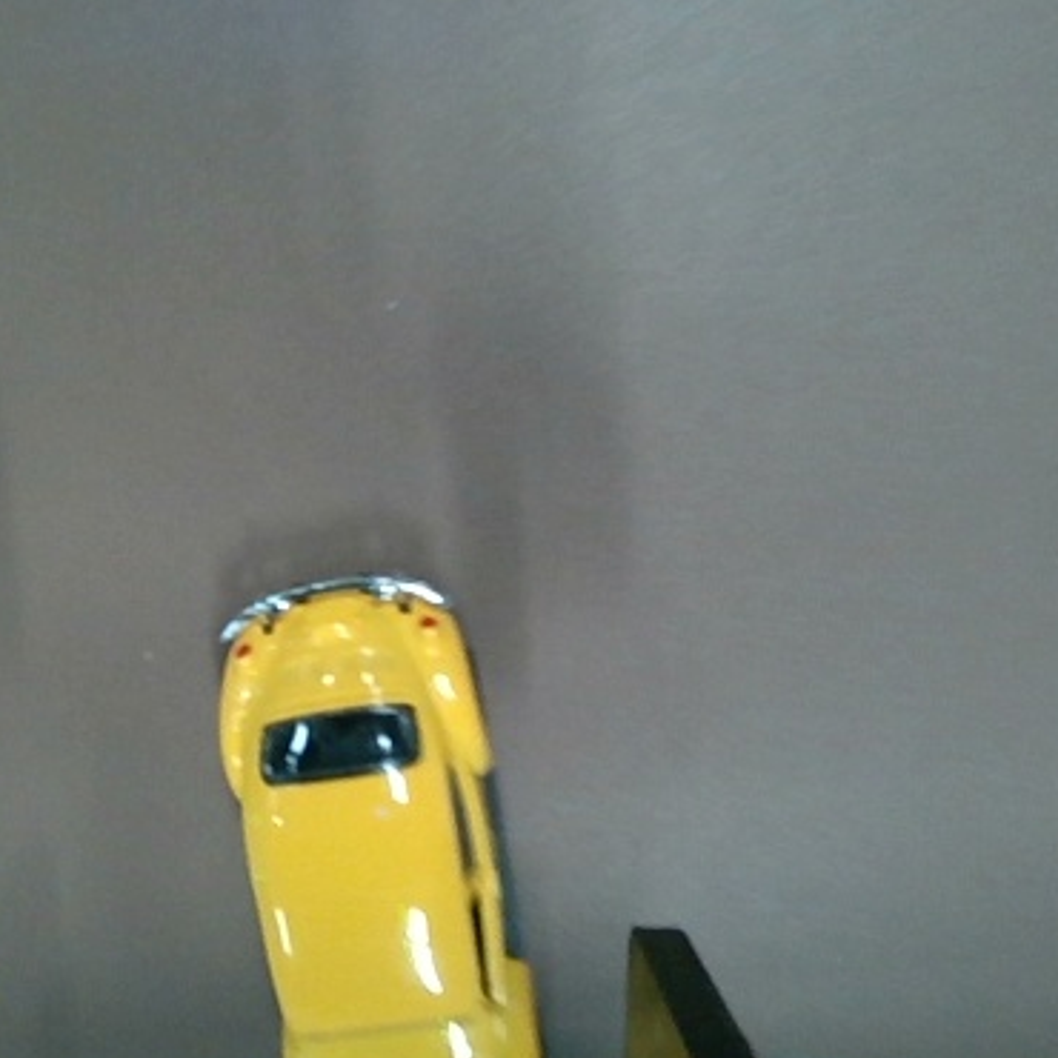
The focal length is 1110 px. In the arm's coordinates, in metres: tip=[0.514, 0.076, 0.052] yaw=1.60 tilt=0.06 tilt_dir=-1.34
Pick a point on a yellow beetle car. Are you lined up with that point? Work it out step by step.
Yellow beetle car: at (358, 759)
Going straight down, the gripper lands at: (326, 903)
Gap right in the picture ≈ 0.006 m
Gap up in the picture ≈ 0.024 m
Picture right, in the arm's axes = (cos(yaw), sin(yaw)) = (cos(1.60), sin(1.60)) = (-0.029, 1.000)
Picture up, in the arm's axes = (-sin(yaw), cos(yaw)) = (-1.000, -0.029)
Move = gap right × picture right + gap up × picture up = 0.006 × (-0.029, 1.000) + 0.024 × (-1.000, -0.029) = (-0.024, 0.005) m
New position = tip + move = (0.514, 0.076) + (-0.024, 0.005) = (0.490, 0.081) m
Distance to move = √((-0.024)² + 0.005²) = 0.025 m
Lined up (within 0.02 m)? 0.025 ≥ 0.02, so no
